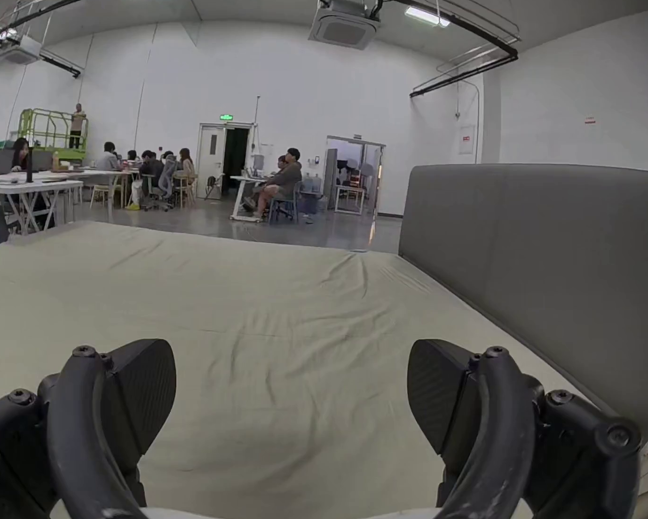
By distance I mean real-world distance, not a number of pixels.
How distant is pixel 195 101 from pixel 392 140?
560.6 centimetres

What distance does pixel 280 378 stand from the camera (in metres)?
0.476

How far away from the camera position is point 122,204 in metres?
3.993

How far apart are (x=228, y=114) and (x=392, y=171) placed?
4.836 metres

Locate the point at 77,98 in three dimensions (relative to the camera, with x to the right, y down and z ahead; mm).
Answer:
(-7301, -4564, 4548)

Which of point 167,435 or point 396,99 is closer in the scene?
point 167,435

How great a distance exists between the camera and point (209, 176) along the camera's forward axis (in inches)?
251.25

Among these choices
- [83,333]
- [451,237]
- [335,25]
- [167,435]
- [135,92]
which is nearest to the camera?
[167,435]

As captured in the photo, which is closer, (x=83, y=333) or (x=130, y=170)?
(x=83, y=333)

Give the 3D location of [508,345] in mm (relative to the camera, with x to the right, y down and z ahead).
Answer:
(528, 260, 638)

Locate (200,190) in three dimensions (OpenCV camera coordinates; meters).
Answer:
(-3.300, -1.783, 6.433)

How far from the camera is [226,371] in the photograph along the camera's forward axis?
46.2 cm

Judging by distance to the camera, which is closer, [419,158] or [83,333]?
[83,333]

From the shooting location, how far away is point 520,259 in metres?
0.663

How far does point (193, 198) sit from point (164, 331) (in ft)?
19.760

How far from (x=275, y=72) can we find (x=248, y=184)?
12.306 feet

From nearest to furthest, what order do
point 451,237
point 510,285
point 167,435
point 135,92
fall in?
point 167,435, point 510,285, point 451,237, point 135,92

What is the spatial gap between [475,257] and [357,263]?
1.762 feet

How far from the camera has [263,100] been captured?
5981mm

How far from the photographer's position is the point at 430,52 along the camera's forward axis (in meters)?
6.042

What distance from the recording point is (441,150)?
286.64 inches

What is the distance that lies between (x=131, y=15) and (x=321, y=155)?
6.989 metres

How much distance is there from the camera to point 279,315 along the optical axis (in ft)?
2.299
